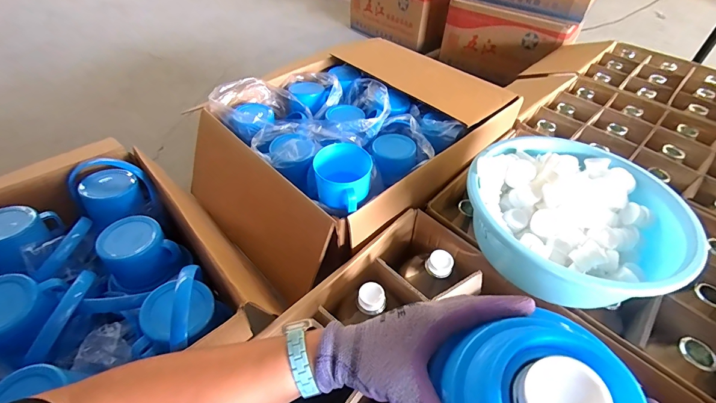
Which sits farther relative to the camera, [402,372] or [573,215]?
[573,215]

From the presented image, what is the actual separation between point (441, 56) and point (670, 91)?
1.118m

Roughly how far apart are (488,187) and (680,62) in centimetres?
137.6

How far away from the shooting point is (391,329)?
29.3 centimetres

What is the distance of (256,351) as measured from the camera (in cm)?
29.8

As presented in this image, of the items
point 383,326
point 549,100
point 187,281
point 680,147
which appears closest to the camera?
point 383,326

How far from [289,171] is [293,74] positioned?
385mm

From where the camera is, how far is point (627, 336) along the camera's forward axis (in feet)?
2.221

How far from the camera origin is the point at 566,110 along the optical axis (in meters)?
1.111

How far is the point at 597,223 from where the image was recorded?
0.638 m

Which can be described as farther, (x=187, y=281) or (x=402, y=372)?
(x=187, y=281)

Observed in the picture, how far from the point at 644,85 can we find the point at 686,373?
107.8cm

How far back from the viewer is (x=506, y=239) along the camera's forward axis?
57.1cm

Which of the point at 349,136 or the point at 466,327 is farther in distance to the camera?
the point at 349,136

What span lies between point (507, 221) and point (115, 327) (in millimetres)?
673

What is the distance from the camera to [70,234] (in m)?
0.651

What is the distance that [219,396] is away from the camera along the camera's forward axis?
282 millimetres

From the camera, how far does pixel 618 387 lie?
20.1 centimetres

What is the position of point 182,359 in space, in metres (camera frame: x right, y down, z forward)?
(-0.152, 0.137, 0.308)

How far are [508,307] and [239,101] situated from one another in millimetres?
852

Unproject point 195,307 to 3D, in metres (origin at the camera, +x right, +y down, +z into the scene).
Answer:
(-0.238, 0.155, 0.522)

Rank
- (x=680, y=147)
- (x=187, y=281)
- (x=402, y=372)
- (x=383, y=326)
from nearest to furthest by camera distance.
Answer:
(x=402, y=372) < (x=383, y=326) < (x=187, y=281) < (x=680, y=147)

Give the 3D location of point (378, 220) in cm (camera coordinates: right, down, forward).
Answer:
(4.1, 3.9, 72.6)
